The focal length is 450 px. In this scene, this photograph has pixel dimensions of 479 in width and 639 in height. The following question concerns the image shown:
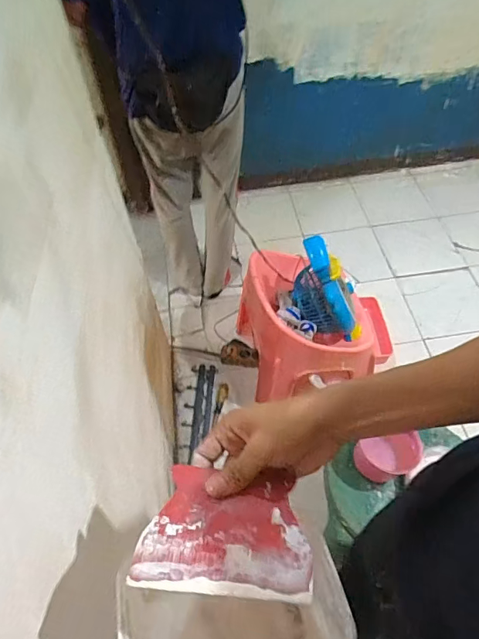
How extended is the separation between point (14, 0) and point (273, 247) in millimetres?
1521

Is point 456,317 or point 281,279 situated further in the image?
point 456,317

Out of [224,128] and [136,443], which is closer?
[136,443]

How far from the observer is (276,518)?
0.351 meters

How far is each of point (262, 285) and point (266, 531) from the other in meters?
1.006

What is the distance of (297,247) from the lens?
6.583 ft

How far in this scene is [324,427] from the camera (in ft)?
1.254

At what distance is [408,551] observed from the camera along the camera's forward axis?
432 mm

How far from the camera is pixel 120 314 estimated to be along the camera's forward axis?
2.947 feet

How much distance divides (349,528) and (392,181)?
1.666 metres

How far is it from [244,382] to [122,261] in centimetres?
74.9

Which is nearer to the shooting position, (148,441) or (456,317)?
(148,441)

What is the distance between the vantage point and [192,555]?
1.062 feet

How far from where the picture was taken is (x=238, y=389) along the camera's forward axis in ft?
5.168

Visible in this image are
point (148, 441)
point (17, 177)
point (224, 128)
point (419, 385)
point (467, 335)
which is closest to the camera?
point (419, 385)

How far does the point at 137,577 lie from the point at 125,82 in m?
1.242

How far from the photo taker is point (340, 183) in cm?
226.5

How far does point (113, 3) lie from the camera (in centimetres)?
102.4

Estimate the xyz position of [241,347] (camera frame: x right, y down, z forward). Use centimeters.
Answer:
(0.7, 10.4, 167.0)

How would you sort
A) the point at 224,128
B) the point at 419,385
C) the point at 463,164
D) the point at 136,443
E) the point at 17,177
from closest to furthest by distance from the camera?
the point at 419,385 → the point at 17,177 → the point at 136,443 → the point at 224,128 → the point at 463,164

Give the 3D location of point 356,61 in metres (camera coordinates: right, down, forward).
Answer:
(0.474, -1.043, 1.837)

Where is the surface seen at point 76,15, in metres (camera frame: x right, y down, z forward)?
(-0.403, -0.754, 1.126)

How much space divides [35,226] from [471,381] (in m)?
0.453
